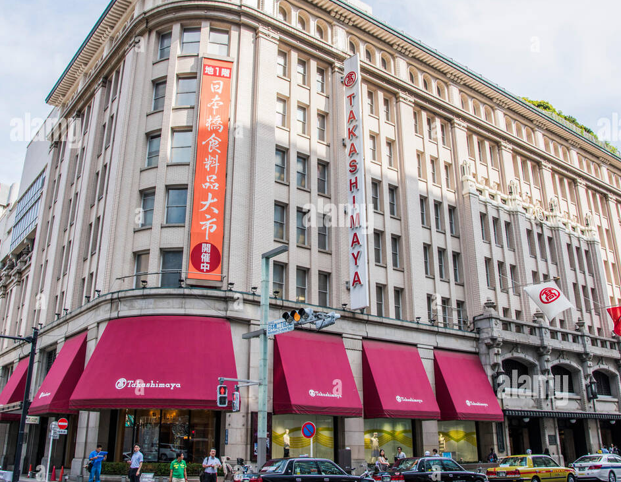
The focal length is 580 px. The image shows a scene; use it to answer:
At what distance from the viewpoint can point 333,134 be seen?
34.7 metres

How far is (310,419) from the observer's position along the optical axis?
28459mm

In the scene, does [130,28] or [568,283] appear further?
[568,283]

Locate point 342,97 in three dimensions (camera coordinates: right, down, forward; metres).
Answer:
(1.98, -8.76, 35.44)

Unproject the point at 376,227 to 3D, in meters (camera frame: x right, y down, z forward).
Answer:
(3.93, -0.79, 34.39)

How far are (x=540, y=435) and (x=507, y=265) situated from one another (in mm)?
11514

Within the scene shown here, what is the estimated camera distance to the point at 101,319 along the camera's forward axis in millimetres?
27245

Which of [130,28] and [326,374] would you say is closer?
[326,374]

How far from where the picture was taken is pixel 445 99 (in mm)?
42672

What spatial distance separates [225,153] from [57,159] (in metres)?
22.6

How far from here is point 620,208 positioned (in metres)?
56.2

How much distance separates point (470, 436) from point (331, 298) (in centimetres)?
1258

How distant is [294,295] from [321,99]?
1283cm

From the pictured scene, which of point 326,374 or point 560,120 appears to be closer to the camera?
point 326,374

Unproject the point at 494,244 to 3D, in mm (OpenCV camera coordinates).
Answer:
(12797, 274, 39708)

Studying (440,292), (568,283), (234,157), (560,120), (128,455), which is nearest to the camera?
(128,455)

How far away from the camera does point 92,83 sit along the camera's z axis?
39867 millimetres

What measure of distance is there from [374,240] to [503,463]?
14.7m

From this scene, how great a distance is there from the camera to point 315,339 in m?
28.6

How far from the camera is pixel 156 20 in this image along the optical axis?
109 feet

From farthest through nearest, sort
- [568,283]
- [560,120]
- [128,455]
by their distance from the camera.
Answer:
[560,120]
[568,283]
[128,455]

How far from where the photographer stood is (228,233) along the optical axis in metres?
28.4

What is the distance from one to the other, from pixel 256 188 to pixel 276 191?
1.64 meters
